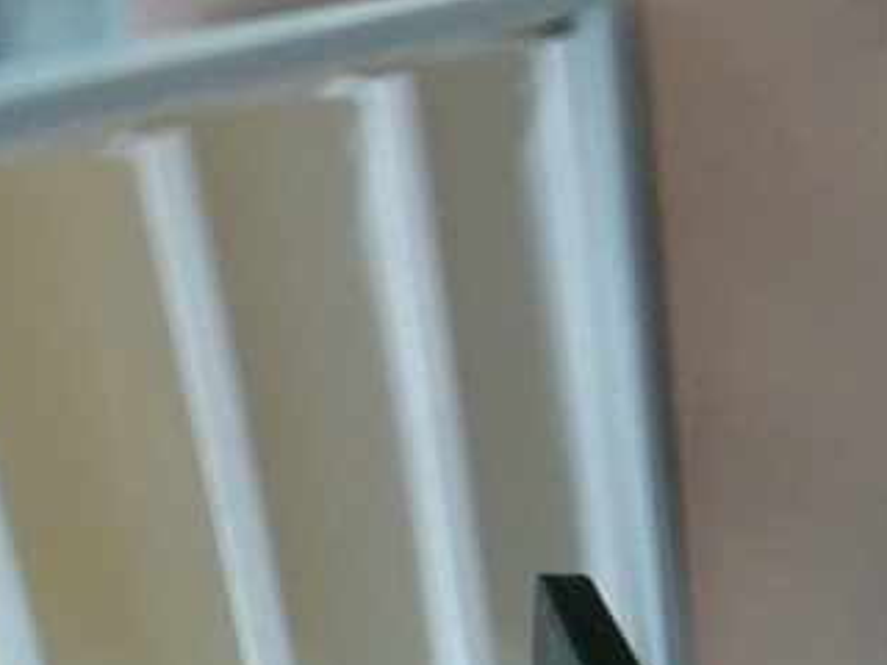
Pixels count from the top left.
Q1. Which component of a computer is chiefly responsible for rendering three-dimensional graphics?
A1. The graphics processing unit

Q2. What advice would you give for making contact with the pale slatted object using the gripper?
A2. Approach it slowly and avoid knocking the gripper against the slats or frame.

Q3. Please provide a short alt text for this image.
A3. A blurry close-up shows a pale framed object with slanted white bars beside a plain pinkish-brown surface.

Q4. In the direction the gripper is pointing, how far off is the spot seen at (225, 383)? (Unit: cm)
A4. 12.2 cm.

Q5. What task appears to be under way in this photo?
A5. Unclear; possibly approaching a framed panel

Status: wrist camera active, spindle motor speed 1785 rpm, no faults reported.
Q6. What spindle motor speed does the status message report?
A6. The reported spindle motor speed is 1785 rpm.

